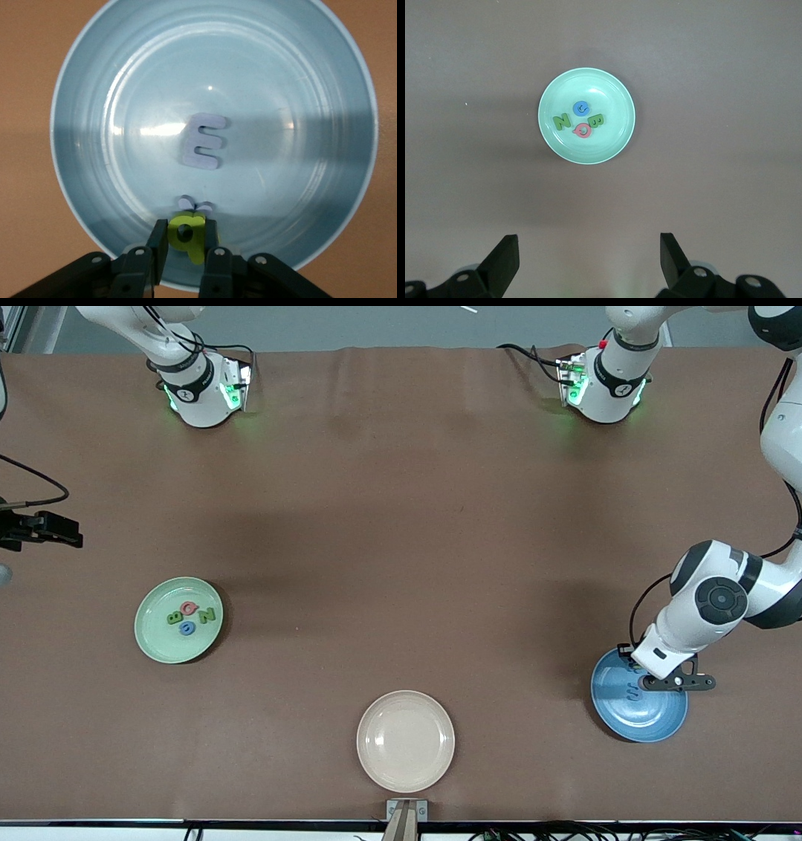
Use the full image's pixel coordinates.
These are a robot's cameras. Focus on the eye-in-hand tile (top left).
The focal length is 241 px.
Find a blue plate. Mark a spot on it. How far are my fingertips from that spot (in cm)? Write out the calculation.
Where the fingertips would meet: at (185, 242), depth ≈ 16.4 cm
Blue plate: at (93, 186), depth ≈ 16.8 cm
Ahead = object depth - fingertip depth = 16.8 - 16.4 = 0.4 cm
Right of the fingertips ≈ -6.5 cm
Down from the fingertips ≈ -3.8 cm
Straight-line distance = √(ahead² + right² + down²) = √(0.4² + (-6.5)² + (-3.8)²) = 7.5 cm
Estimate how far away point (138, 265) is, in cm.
10.5
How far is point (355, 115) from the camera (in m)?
0.141
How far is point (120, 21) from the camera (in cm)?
15.4
